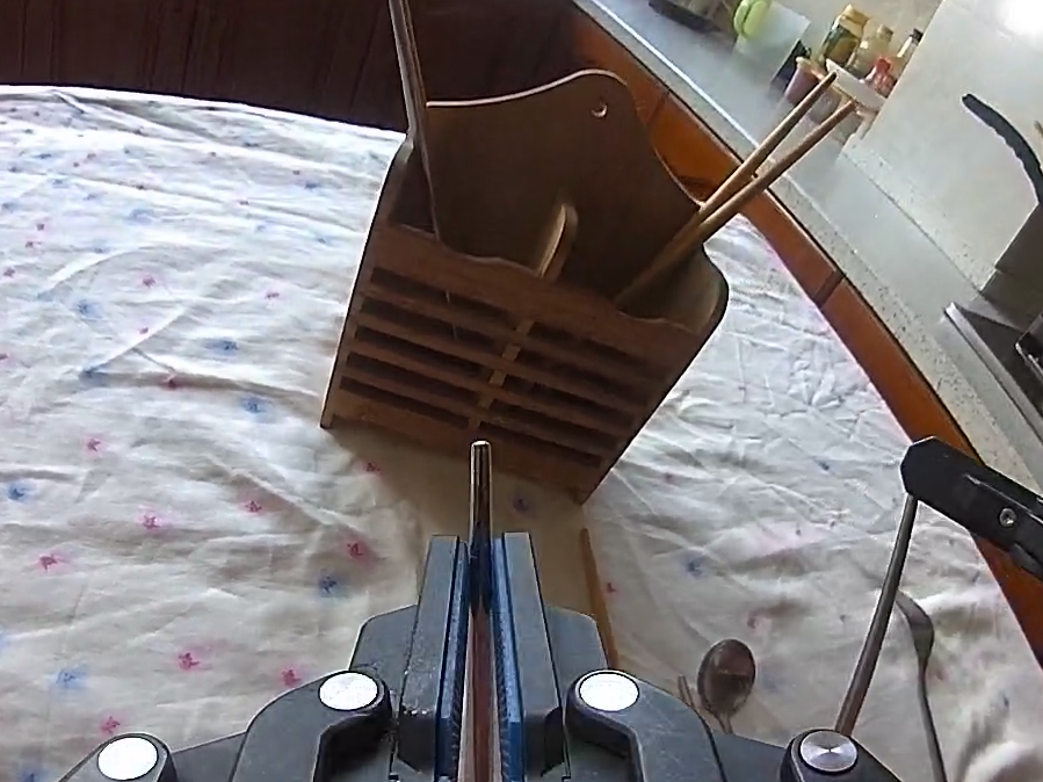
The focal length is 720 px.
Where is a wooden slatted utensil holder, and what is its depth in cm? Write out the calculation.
Position in the image: (530, 355)
Opposite edges: (494, 453), (603, 74)
Size in the image = √((603 - 494)² + (453 - 74)²) = 394 px
Actual size ≈ 18.2 cm
Distance from the camera = focal length × actual size / size in the image = 720 × 18.2 / 394 = 33.3 cm
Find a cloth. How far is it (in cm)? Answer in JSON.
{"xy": [43, 367], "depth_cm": 30.0}
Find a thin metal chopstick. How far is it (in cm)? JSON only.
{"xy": [480, 494], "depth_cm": 15.4}
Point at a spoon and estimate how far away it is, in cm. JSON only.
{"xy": [728, 674], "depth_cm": 29.2}
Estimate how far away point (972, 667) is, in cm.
36.3
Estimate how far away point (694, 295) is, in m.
0.303
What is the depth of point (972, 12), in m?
0.790
